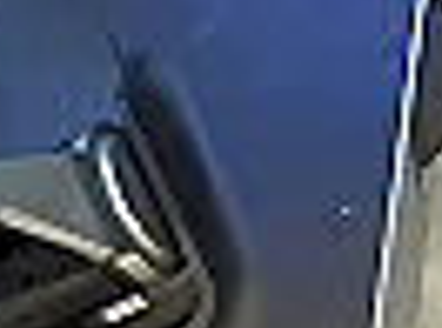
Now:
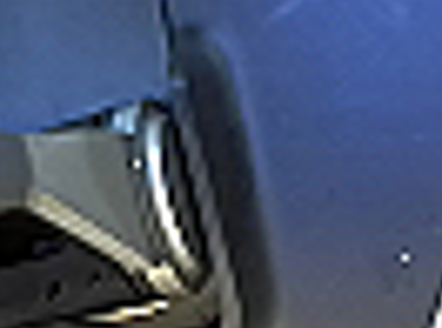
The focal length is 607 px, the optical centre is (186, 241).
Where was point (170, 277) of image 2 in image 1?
[141, 264]
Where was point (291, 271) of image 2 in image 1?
[251, 242]
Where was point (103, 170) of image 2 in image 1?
[60, 185]
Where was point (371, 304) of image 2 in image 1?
[324, 257]
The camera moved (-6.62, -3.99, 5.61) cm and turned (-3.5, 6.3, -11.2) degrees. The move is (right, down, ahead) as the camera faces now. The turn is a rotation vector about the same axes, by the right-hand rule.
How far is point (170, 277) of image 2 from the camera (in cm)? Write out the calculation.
Match in image 1: (141, 264)
Lens distortion: small
Without the rotation = (141, 264) rotated by (3.5, -6.3, 11.2) degrees = (73, 211)
Shift in x = 73 - 170 = -97 px
Pixels from centre = 73 - 186 = -113 px
Depth = (focal length · move right - pixels from centre · move ahead) / shift = (607 · (-6.62) - (-113) · 5.61) / (-97) = (-4018.34 - (-633.93)) / (-97) = -3384.41 / (-97) = 34.9 cm
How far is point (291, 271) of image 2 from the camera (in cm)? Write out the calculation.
Match in image 1: (251, 242)
Lens distortion: small
Without the rotation = (251, 242) rotated by (3.5, -6.3, 11.2) degrees = (187, 211)
Shift in x = 187 - 291 = -104 px
Pixels from centre = 187 - 186 = 1 px
Depth = (focal length · move right - pixels from centre · move ahead) / shift = (607 · (-6.62) - 1 · 5.61) / (-104) = (-4018.34 - 5.61) / (-104) = -4023.95 / (-104) = 38.7 cm
